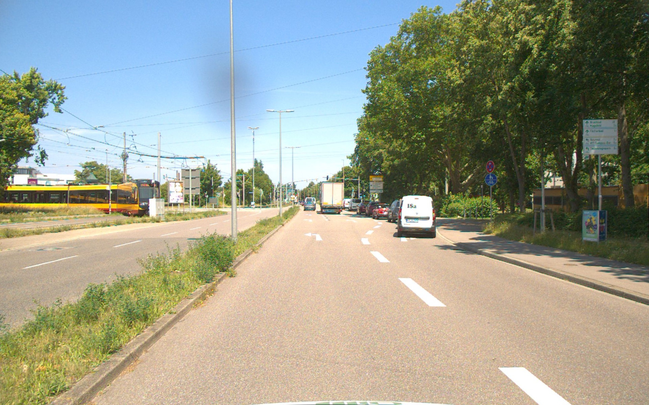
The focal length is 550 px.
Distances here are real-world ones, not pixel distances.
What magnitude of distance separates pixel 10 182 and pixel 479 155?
39.3 m

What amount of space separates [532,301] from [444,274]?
3.32m

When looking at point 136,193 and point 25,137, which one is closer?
point 25,137

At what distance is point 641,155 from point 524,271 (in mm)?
56743

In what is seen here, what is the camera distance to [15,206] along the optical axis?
69.8 meters

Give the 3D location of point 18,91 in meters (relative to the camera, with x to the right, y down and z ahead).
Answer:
(-29.02, -9.62, 50.92)

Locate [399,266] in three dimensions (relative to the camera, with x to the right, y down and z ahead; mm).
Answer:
(1699, 1567, 13361)

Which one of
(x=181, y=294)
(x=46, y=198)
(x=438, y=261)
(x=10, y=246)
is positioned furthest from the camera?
(x=46, y=198)

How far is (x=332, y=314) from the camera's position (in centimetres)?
750

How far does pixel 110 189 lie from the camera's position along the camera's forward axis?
57548 millimetres

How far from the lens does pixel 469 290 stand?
9.79m

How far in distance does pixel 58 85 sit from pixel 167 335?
55014 mm

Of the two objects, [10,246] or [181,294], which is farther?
[10,246]

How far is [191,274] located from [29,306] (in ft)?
8.56

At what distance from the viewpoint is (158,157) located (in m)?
73.5

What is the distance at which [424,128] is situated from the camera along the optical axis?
168 ft

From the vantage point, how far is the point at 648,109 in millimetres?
20620

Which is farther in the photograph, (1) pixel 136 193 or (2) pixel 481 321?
(1) pixel 136 193

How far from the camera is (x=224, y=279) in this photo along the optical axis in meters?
10.4

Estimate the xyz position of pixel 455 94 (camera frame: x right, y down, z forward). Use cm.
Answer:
(819, -654, 3567)

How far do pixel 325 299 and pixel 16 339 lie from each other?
14.5ft

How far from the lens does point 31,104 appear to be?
5185 centimetres

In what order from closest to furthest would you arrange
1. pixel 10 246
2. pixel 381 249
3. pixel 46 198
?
pixel 381 249
pixel 10 246
pixel 46 198
